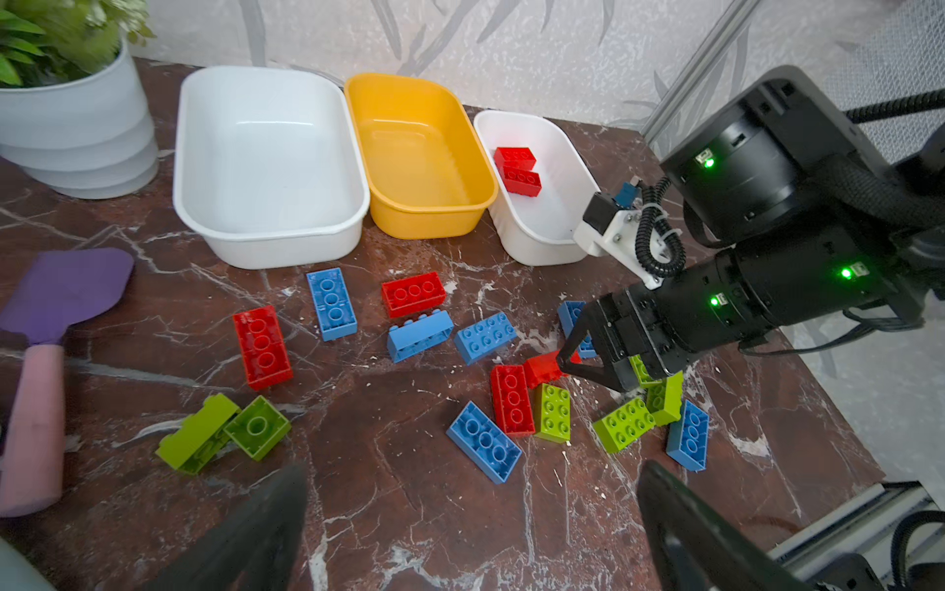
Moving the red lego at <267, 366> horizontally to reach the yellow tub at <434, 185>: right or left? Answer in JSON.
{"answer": "right"}
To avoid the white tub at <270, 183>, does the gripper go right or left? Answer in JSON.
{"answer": "right"}
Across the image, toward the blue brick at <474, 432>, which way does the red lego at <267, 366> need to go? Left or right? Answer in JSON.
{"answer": "right"}
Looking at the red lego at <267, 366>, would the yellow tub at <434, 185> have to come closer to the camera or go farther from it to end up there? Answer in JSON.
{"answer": "closer"}
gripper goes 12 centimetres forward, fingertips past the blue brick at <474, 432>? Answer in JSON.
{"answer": false}
